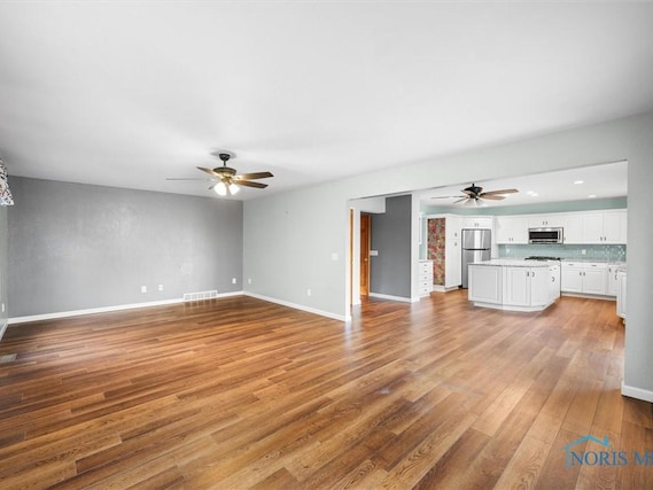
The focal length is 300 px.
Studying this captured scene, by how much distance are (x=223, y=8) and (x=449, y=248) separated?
8465 mm

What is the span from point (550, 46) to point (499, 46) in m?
0.30

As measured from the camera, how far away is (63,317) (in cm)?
541

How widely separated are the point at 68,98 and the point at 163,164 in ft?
6.58

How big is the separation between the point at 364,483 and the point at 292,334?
9.50 feet

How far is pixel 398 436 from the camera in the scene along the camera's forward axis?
211 cm

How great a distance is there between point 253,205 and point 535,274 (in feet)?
21.2

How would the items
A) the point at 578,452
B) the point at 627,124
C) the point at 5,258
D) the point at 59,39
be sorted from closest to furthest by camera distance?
1. the point at 59,39
2. the point at 578,452
3. the point at 627,124
4. the point at 5,258

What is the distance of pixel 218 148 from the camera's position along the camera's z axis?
3.63 metres

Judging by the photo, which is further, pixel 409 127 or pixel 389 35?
pixel 409 127

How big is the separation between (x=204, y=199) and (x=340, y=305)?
14.3 feet

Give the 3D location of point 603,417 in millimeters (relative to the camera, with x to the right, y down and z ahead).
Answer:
(2192, 1367, 2413)

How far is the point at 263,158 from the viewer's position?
4.06m

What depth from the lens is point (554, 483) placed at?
1.73 m

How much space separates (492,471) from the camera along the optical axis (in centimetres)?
181

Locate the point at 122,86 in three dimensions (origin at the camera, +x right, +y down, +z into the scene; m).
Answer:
(-1.53, -1.18, 2.19)

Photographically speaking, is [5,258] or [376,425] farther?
[5,258]

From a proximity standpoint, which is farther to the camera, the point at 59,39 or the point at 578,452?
the point at 578,452

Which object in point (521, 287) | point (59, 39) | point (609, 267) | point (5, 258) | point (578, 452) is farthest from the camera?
point (609, 267)

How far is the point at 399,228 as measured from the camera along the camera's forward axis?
729cm

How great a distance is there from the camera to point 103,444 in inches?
78.5

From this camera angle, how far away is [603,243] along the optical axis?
7754mm

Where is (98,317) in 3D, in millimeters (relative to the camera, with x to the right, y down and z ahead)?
(-4246, 1343, 5433)
